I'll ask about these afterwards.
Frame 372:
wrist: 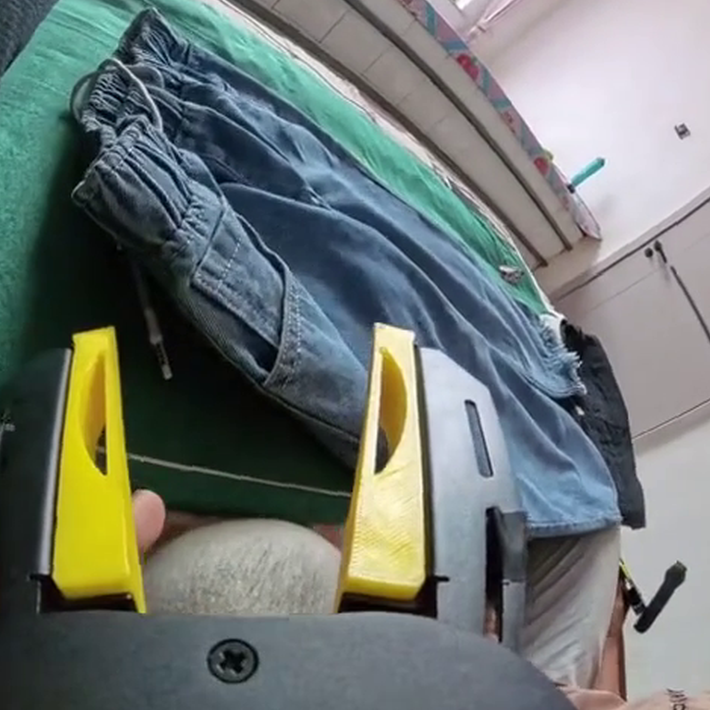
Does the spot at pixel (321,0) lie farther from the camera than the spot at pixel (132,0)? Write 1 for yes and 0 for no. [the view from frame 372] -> 1
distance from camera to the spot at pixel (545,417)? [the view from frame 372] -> approximately 32.5 inches
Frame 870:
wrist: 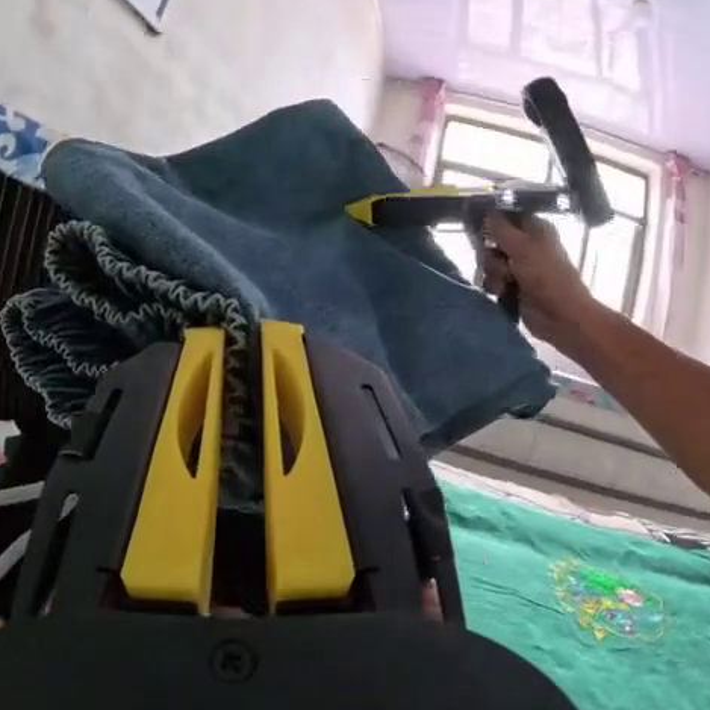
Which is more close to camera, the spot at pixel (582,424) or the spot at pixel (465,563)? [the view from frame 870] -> the spot at pixel (465,563)
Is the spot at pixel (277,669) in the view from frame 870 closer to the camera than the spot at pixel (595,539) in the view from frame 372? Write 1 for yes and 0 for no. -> 1
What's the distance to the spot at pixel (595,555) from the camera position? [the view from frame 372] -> approximately 25.6 inches
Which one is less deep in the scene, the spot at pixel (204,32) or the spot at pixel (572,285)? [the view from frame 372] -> the spot at pixel (204,32)
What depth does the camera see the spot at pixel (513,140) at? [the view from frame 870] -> approximately 161.3 inches
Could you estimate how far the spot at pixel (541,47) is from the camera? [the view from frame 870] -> approximately 121.3 inches
